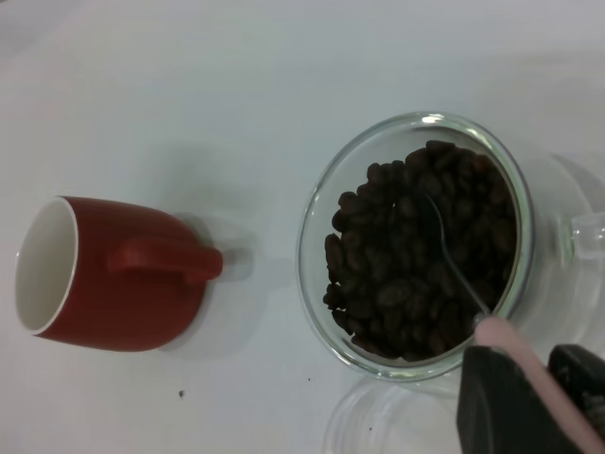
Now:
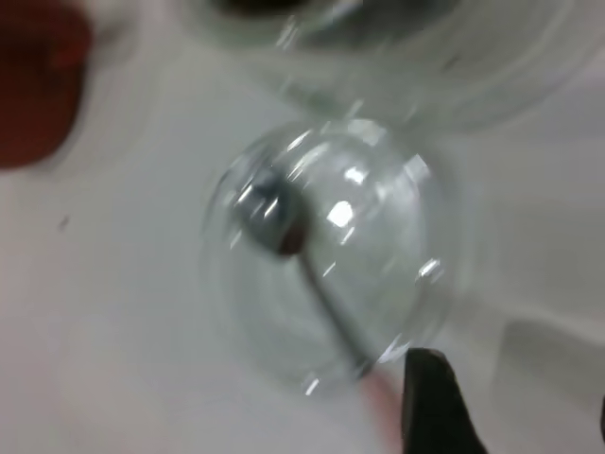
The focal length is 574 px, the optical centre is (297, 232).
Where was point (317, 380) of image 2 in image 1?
out of view
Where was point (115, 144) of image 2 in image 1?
[228, 341]
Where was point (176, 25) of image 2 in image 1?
[285, 261]
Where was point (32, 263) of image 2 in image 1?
[147, 424]
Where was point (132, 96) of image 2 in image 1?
[246, 306]
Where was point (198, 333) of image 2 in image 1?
out of view
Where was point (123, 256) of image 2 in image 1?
[228, 435]
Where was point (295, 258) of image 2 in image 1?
out of view
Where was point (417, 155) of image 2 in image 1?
hidden
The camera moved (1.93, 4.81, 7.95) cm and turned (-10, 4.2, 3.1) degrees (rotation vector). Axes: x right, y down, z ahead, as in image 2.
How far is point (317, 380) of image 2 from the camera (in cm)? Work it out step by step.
Same point in image 1: out of view, so can't triangulate
Depth ≈ 19.4 cm
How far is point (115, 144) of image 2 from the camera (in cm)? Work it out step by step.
Same point in image 1: (228, 341)
Lens distortion: small
Without the rotation = (228, 341) rotated by (10, -4.2, -3.1) degrees = (190, 245)
Shift in y = 245 - 144 = 101 px
Pixels from centre = 245 - 232 = 13 px
Depth = (focal length × move down - pixels from centre × move ahead) / shift = (574 × 4.81 - 13 × 7.95) / 101 = (2760.94 - 103.35) / 101 = 2657.59 / 101 = 26.3 cm
